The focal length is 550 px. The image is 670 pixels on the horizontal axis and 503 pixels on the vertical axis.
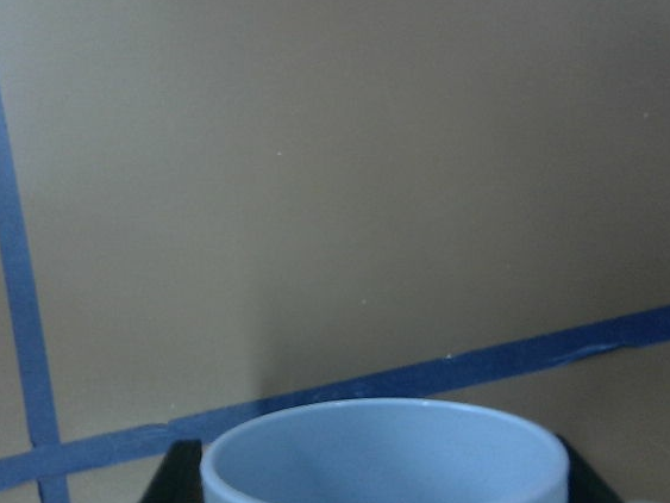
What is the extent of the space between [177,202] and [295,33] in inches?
2.67

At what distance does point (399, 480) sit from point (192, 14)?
0.162 metres

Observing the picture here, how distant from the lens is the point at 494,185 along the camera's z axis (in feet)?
0.564

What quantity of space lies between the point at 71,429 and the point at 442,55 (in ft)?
0.553

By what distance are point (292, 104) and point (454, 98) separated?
0.170 ft

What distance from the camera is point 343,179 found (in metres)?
0.176

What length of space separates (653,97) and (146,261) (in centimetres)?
16.7

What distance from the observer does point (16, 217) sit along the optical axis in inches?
7.26

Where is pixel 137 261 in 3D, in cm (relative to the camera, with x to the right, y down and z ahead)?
(-6.5, 0.3, 17.9)

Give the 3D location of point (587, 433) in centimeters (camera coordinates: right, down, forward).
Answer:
(7.3, 5.3, 16.2)

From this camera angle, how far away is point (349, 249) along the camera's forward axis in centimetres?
17.3

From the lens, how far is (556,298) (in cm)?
16.7

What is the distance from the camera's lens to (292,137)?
0.179 m

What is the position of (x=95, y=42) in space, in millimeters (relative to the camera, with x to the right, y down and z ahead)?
(-83, -72, 189)

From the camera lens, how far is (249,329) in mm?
173

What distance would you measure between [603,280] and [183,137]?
139 millimetres

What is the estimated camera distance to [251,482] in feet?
0.485

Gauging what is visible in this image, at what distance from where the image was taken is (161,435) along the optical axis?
0.172 metres
